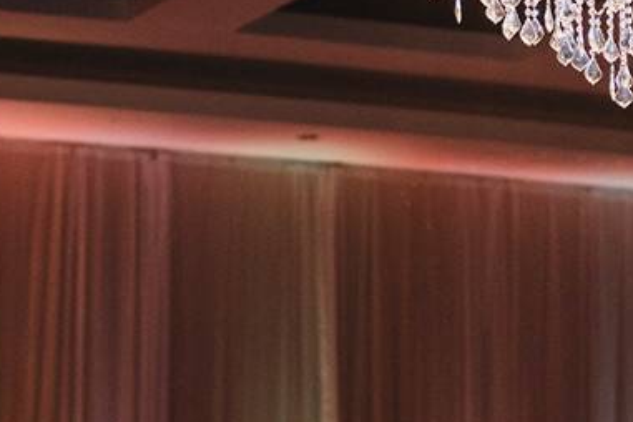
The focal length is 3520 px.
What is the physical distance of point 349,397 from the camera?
16974mm

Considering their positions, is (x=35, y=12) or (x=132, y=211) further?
(x=132, y=211)

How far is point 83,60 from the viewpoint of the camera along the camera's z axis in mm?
15077

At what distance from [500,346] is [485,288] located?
0.99 ft

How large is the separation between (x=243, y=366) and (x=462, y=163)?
145 centimetres

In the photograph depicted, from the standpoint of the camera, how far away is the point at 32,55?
49.1 feet

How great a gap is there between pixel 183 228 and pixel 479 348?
169cm

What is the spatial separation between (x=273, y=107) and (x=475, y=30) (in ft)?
3.54

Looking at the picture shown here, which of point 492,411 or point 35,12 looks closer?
point 35,12

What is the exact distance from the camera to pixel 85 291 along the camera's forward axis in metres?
16.3

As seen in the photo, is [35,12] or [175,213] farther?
[175,213]

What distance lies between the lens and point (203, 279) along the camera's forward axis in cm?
1675

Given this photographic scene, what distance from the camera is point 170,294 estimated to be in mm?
16622

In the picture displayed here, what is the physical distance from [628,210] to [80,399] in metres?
3.37

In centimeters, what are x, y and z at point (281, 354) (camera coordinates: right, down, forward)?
(-17, 69, 1686)

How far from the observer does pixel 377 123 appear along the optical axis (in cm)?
1573

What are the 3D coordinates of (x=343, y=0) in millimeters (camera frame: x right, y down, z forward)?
(109, -861, 14399)

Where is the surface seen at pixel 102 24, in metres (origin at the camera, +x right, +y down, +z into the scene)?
(-0.87, -0.75, 14.21)

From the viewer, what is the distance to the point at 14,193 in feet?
53.4

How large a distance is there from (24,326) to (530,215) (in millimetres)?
2936

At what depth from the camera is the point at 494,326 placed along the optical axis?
17.5 m
